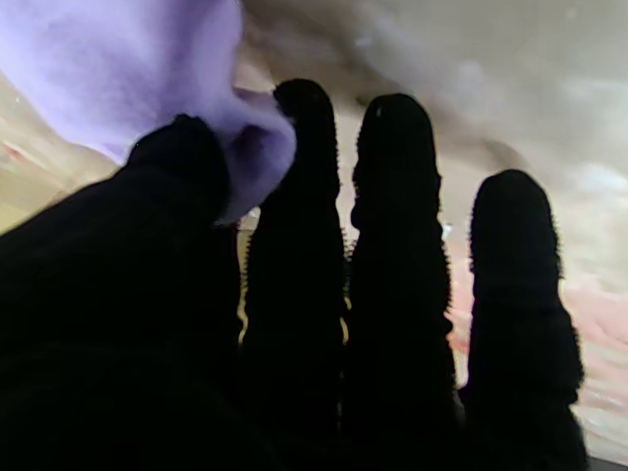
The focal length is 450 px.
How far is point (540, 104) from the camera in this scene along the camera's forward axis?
0.10 metres

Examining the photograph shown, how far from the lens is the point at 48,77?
0.11 meters

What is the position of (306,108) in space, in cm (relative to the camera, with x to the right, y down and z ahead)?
(-0.2, -2.8, 9.9)

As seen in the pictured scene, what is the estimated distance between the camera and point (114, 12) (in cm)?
9.5

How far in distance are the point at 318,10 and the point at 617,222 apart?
9.2 centimetres

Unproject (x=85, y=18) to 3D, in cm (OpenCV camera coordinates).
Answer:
(-5.2, -5.0, 9.9)

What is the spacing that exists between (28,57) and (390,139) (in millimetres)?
96

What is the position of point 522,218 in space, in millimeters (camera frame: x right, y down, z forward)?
(49, -4, 111)

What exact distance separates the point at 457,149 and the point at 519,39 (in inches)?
1.43

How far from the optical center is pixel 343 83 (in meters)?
0.11

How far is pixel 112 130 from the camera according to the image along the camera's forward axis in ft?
0.39

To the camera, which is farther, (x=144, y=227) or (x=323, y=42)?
(x=323, y=42)

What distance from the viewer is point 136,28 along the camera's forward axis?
9.5 centimetres

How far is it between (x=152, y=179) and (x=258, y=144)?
0.03 metres

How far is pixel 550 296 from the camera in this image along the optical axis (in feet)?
0.37

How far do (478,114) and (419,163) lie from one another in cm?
1.8

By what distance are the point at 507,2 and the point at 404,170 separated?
0.115 feet

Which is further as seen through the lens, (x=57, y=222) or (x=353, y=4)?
(x=353, y=4)

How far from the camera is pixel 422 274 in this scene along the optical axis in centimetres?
9.7

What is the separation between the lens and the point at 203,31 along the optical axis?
0.09 metres

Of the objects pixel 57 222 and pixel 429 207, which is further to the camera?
pixel 429 207
